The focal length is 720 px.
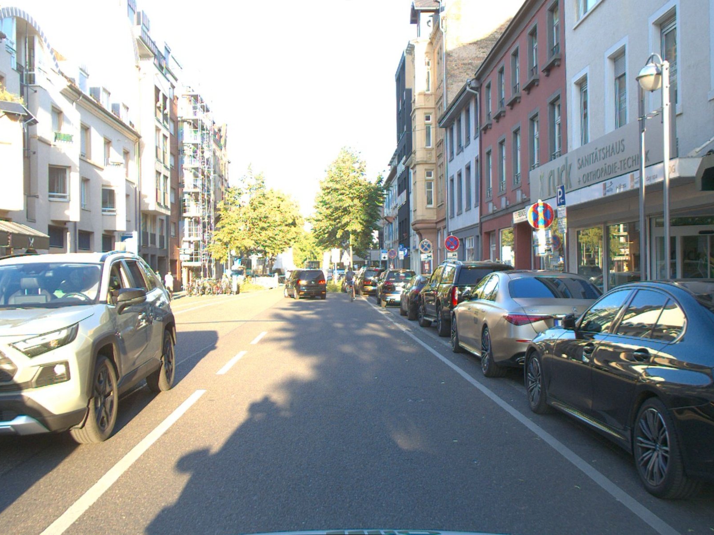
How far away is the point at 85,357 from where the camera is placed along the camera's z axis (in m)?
5.76

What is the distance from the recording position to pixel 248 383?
9523 mm

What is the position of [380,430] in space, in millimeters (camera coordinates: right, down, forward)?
(218, 1453, 6766)

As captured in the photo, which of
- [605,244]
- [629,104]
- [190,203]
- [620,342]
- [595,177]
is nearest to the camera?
[620,342]

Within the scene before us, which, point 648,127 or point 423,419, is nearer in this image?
point 423,419

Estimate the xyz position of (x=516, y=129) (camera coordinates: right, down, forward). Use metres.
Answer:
(5.90, -4.85, 26.65)

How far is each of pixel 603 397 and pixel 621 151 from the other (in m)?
9.17

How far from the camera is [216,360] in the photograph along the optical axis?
11.9 m

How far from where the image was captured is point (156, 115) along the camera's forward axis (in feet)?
167

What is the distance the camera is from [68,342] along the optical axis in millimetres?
5695

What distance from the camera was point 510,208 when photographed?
2735 cm

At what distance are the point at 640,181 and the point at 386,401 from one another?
7326mm

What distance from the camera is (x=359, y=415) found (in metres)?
7.40

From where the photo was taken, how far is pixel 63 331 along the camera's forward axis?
227 inches

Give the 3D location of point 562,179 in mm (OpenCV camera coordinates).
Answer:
(4924, -2000, 17306)

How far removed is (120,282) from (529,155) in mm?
19367

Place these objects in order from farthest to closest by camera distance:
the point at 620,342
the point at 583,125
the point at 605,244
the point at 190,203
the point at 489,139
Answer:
the point at 190,203 > the point at 489,139 > the point at 583,125 > the point at 605,244 > the point at 620,342

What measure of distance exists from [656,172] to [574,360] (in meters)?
6.93

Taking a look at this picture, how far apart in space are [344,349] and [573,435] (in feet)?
24.3

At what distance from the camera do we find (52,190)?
120ft

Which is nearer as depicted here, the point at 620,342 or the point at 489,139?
the point at 620,342

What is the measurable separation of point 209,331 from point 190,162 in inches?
1871

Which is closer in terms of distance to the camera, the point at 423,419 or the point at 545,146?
the point at 423,419
